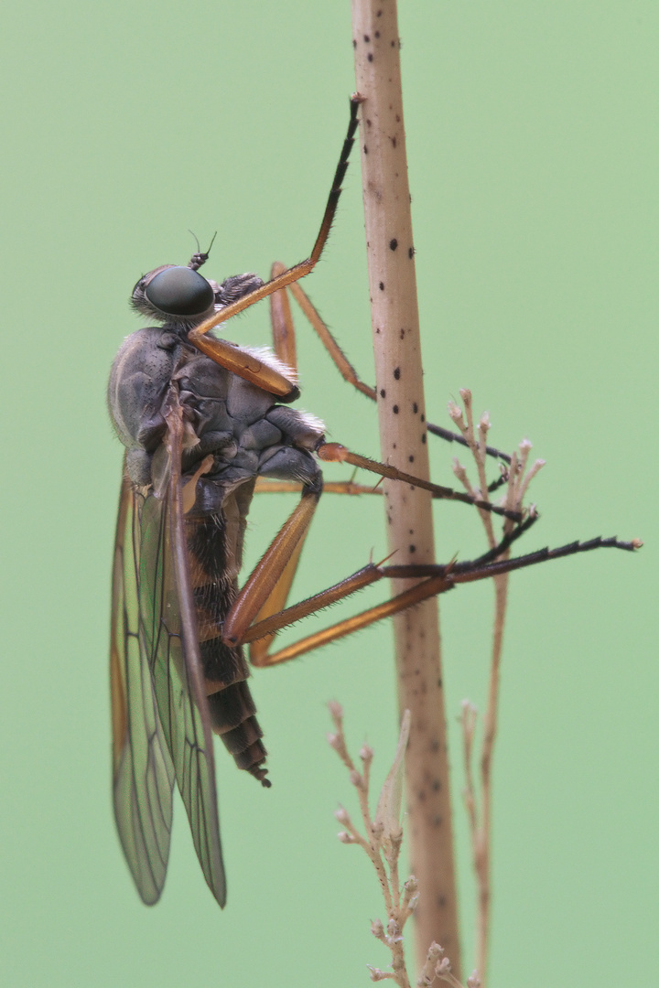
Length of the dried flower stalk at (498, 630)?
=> 1.5 centimeters
